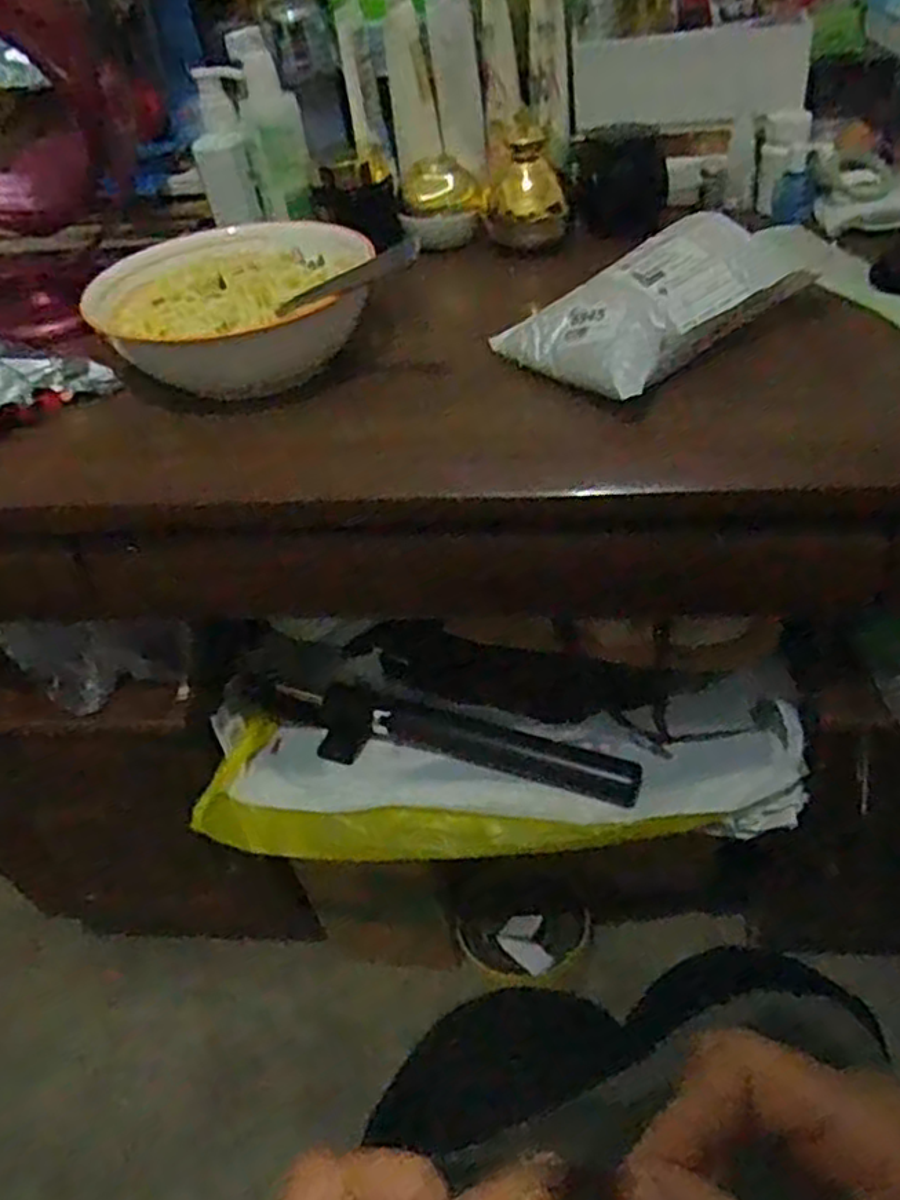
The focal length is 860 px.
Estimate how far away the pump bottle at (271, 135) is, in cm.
66.2
